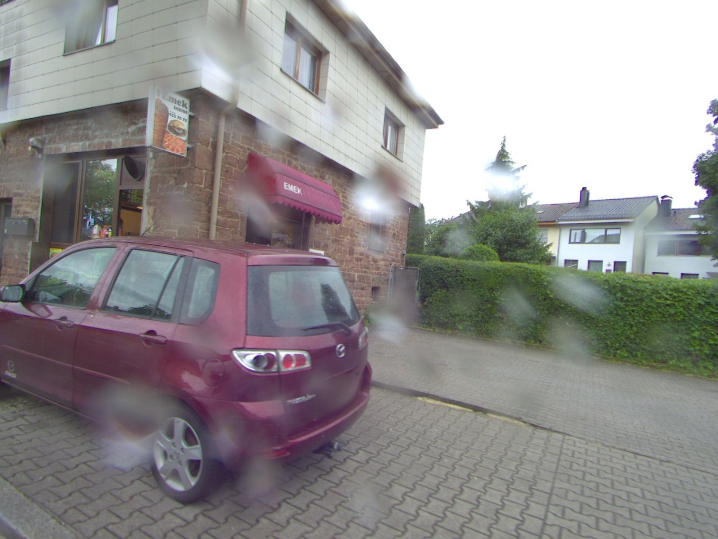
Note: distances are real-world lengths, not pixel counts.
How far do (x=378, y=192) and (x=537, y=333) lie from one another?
18.8 ft

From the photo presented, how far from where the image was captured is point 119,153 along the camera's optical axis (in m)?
8.25

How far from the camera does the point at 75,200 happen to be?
9002 millimetres

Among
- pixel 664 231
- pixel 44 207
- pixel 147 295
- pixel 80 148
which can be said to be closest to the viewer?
pixel 147 295

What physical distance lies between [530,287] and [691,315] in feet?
11.4

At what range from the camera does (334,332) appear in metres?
2.91

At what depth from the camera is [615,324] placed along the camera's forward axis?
1089 cm

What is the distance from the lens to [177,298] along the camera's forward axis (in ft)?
9.11

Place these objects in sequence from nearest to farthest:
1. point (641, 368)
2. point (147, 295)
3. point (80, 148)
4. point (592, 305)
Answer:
point (147, 295) < point (80, 148) < point (641, 368) < point (592, 305)

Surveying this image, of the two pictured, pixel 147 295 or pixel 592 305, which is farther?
pixel 592 305

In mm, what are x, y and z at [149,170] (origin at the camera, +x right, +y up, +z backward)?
(-3614, 1650, -7606)

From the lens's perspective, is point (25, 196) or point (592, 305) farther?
point (592, 305)

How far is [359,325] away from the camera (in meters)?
3.28

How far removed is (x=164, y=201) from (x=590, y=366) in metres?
9.09

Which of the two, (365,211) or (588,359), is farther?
(365,211)

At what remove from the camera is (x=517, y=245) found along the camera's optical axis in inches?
714

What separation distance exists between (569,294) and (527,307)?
104 cm

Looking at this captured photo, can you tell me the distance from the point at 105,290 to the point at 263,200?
509 cm

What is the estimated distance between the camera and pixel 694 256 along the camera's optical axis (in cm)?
3655

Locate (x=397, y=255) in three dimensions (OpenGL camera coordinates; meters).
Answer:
(1.26, 0.44, -14.67)

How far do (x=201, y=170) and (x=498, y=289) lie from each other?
8.34m

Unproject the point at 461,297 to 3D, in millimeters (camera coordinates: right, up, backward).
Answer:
(2912, -775, -12605)

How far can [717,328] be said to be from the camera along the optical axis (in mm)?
10093
